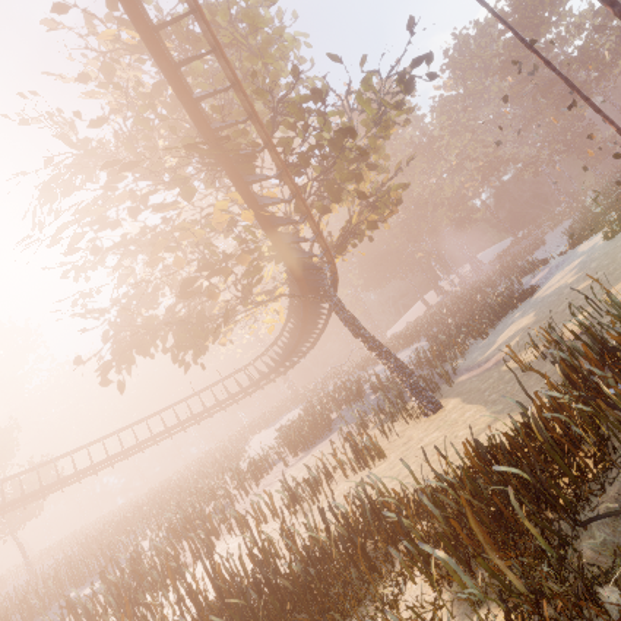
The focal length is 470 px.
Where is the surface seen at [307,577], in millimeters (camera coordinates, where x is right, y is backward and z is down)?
(34, -9859, 5090)

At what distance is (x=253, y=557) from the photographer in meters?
13.4

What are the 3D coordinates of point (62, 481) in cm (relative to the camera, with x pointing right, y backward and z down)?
(-1457, -3140, 990)

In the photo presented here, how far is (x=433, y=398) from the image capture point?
1770 centimetres

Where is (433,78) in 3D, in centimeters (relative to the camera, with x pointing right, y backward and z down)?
(494, -1729, -933)

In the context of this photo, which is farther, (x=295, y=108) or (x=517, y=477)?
(x=295, y=108)

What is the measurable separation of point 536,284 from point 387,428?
1482 cm

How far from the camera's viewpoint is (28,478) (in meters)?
40.0

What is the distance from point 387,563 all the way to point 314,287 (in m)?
11.8

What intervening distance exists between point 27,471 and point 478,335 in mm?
28001

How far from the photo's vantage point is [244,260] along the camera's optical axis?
1545 centimetres

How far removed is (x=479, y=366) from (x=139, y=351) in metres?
13.6

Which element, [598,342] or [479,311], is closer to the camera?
[598,342]

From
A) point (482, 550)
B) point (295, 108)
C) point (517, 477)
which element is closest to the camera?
point (482, 550)

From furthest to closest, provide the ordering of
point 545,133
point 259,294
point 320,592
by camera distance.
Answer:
point 545,133, point 259,294, point 320,592

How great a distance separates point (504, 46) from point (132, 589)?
214 feet

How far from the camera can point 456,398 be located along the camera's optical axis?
17.7 metres

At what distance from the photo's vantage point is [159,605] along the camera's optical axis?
14.5m

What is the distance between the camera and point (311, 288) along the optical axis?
19.9 meters

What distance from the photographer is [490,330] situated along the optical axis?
27.2m

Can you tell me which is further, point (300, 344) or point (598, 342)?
point (300, 344)

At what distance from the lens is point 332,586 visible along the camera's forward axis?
10.4 m

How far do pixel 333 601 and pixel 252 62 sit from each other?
17.3 metres
